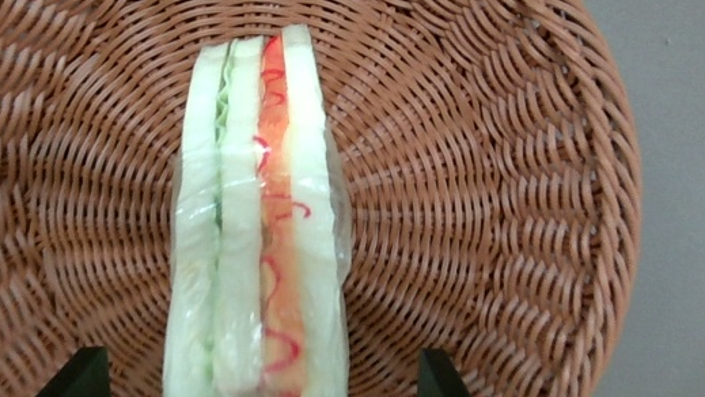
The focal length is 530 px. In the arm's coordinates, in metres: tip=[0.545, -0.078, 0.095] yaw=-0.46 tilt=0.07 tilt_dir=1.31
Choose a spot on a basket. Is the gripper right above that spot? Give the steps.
Basket: at (476, 98)
Where the gripper would land: (267, 356)
Error right in the picture ≈ 0.089 m
Error up in the picture ≈ 0.084 m
Picture right, in the arm's axes = (cos(yaw), sin(yaw)) = (cos(-0.46), sin(-0.46)) = (0.896, -0.444)
Picture up, in the arm's axes = (-sin(yaw), cos(yaw)) = (0.444, 0.896)
Move = error right × picture right + error up × picture up = 0.089 × (0.896, -0.444) + 0.084 × (0.444, 0.896) = (0.117, 0.036) m
Goal = tip + move = (0.545, -0.078) + (0.117, 0.036) = (0.662, -0.042) m
Distance to move = √(0.117² + 0.036²) = 0.122 m
Lined up (within 0.02 m)? 0.122 ≥ 0.02, so no
